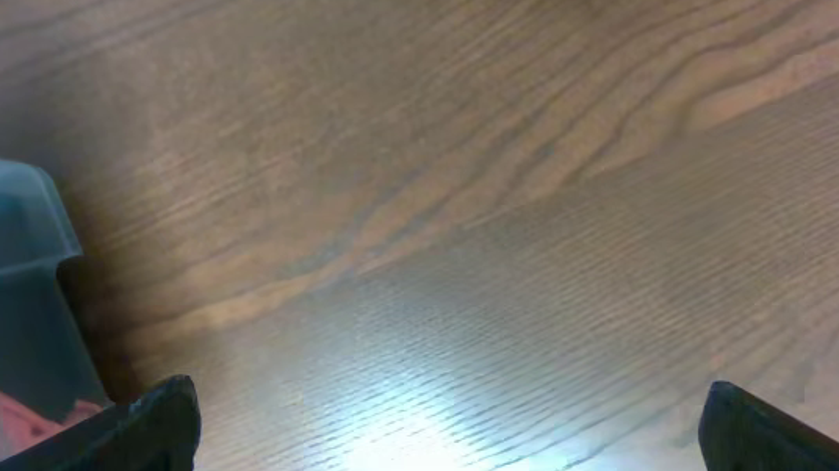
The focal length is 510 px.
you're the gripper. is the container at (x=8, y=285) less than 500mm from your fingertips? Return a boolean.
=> true
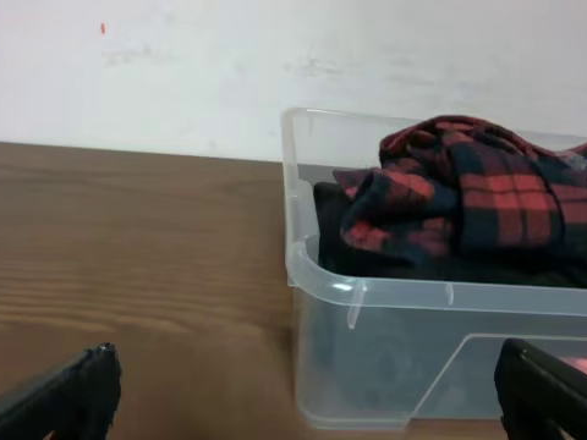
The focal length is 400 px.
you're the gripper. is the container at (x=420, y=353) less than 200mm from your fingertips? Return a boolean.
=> true
